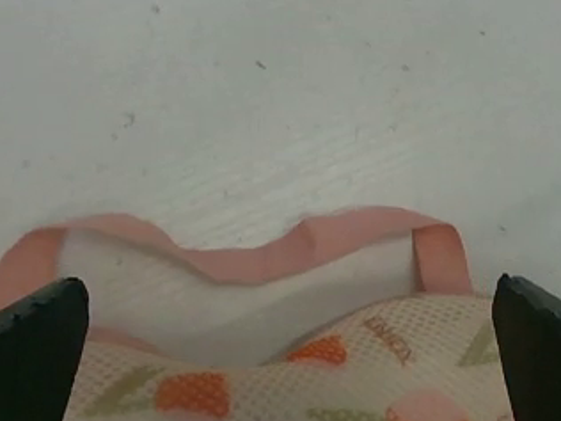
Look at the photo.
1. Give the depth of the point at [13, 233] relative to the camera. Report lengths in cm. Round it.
27
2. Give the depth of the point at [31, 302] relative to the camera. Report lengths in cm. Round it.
13
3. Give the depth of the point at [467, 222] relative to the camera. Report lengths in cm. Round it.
30
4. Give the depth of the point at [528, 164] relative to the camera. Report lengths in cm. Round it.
31
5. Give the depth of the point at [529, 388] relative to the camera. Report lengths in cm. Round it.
12
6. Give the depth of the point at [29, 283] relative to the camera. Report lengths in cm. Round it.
27
